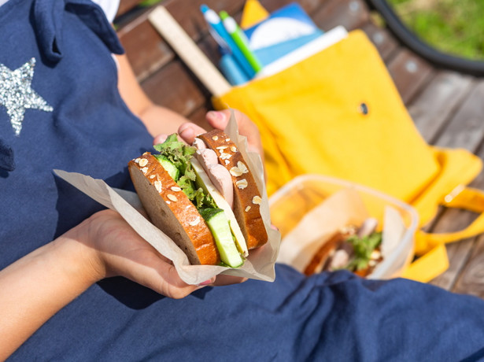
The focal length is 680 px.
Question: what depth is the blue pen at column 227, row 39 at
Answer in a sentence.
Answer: The camera's distance to the blue pen at column 227, row 39 comes out to 0.715 m.

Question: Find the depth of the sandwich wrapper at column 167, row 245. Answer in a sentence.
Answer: The scene depth at the sandwich wrapper at column 167, row 245 is 0.427 m.

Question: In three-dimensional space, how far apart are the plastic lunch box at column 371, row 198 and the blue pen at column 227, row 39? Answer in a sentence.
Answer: The plastic lunch box at column 371, row 198 and the blue pen at column 227, row 39 sit about 0.226 m from each other.

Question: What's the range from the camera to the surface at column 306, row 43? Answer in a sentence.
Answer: The surface at column 306, row 43 appears at a camera distance of 0.740 m.

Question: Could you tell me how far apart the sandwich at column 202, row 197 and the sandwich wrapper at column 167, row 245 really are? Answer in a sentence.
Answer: Going straight from the sandwich at column 202, row 197 to the sandwich wrapper at column 167, row 245 covers 0.038 m.

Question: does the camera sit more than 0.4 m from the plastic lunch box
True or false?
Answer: True

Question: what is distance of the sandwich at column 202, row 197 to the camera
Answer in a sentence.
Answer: The camera is separated from the sandwich at column 202, row 197 by 0.439 m.

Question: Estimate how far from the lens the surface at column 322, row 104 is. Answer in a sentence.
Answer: The image puts the surface at column 322, row 104 at a depth of 0.725 m.

